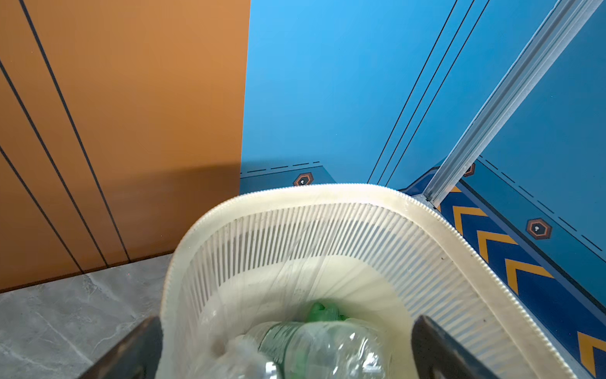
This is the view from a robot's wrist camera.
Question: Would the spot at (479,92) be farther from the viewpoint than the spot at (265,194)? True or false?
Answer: true

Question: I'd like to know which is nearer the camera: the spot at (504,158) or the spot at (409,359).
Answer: The spot at (409,359) is the nearer one.

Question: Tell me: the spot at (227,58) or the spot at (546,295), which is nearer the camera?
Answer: That would be the spot at (227,58).

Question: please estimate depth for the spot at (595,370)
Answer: Roughly 55.5 cm from the viewpoint.

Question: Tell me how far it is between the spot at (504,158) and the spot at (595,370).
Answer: Somewhere around 42.1 cm.

